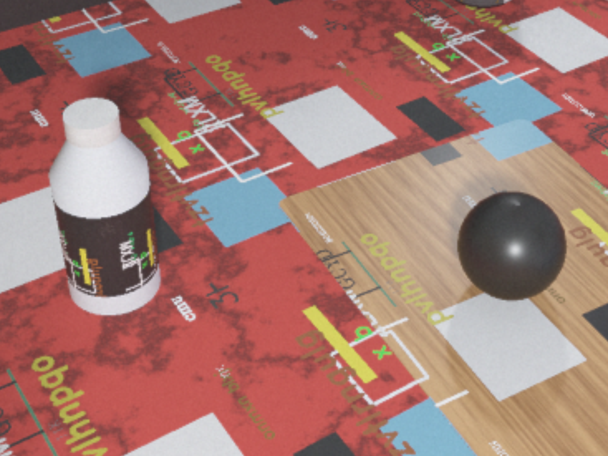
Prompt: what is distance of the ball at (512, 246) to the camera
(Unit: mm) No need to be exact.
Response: The ball at (512, 246) sits about 651 mm away.

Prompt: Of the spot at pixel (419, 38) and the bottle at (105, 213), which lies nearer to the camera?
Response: The bottle at (105, 213) sits closer.

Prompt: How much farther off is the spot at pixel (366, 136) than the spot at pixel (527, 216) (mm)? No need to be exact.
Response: The spot at pixel (366, 136) is 170 mm farther back.

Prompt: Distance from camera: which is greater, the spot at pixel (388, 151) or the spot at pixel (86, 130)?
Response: It would be the spot at pixel (388, 151).

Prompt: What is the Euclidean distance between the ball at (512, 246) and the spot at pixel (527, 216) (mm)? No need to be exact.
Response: Approximately 21 mm.

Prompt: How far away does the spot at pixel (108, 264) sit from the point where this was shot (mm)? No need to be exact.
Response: Around 665 mm.

